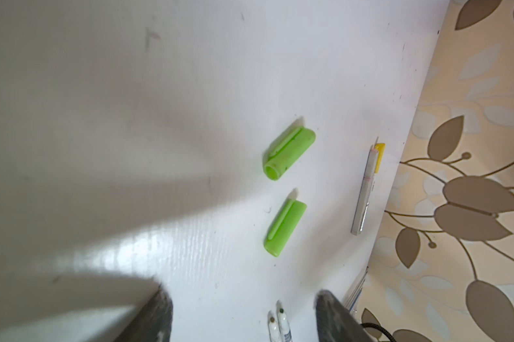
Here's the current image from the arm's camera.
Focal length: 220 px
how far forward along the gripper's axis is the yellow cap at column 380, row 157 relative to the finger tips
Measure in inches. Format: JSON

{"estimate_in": 8.8}

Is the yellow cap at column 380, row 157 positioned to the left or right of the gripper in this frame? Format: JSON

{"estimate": "right"}

